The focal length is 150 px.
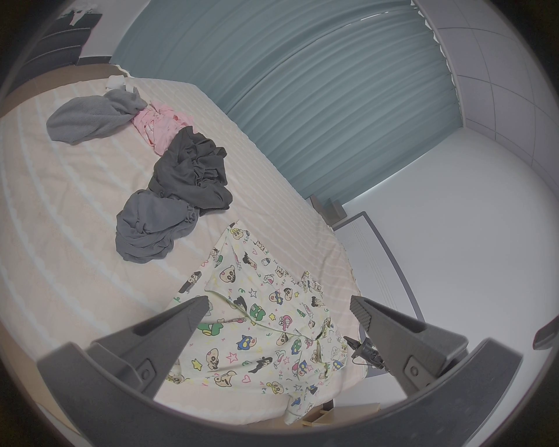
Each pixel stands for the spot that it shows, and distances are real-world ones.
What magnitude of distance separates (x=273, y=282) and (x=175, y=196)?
1.198 ft

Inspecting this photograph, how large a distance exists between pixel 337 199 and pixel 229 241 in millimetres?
1744

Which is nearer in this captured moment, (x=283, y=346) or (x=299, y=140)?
(x=283, y=346)

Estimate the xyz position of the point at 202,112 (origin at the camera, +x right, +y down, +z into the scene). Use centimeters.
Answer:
(-43.7, -63.5, 68.6)

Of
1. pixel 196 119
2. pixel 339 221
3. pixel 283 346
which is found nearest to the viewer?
pixel 283 346

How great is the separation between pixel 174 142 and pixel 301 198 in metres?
1.132

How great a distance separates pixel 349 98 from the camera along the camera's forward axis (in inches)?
42.31

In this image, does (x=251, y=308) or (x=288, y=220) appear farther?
(x=288, y=220)

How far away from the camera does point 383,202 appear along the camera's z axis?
1.456 meters

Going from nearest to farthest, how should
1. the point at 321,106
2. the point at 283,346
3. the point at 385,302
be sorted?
1. the point at 283,346
2. the point at 385,302
3. the point at 321,106

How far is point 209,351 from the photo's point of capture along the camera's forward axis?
212mm

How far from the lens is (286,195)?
1062mm

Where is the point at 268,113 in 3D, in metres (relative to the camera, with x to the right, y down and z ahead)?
(-0.096, -1.014, 1.193)

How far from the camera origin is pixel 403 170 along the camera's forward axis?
145.5 centimetres

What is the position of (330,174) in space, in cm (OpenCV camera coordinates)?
(59.3, -55.9, 163.1)

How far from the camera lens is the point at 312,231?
111.3cm

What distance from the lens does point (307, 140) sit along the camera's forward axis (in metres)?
1.378

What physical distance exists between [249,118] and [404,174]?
182.5cm

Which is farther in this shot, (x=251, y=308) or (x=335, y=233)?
(x=335, y=233)

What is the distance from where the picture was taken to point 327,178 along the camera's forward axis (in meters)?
1.665

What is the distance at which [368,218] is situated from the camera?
147.5 centimetres

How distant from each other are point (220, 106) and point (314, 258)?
147.8cm

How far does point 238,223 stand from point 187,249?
0.198 m
